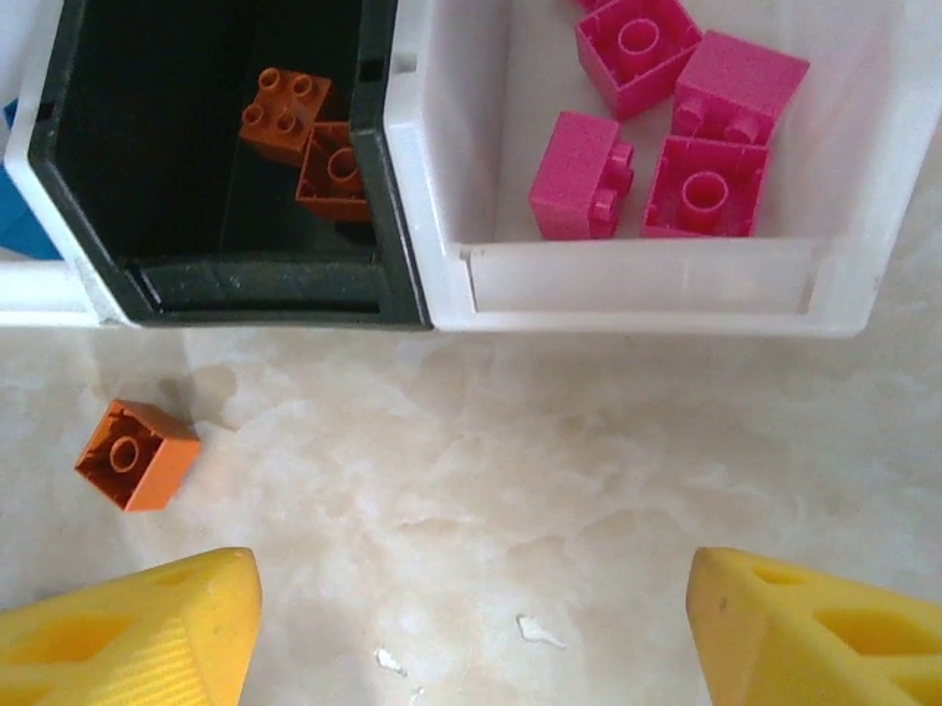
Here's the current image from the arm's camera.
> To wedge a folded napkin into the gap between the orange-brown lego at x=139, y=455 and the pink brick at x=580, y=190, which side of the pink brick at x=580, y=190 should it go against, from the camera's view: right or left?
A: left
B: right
A
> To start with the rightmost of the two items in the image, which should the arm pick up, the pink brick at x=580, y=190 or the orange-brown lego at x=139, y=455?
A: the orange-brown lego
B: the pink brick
B
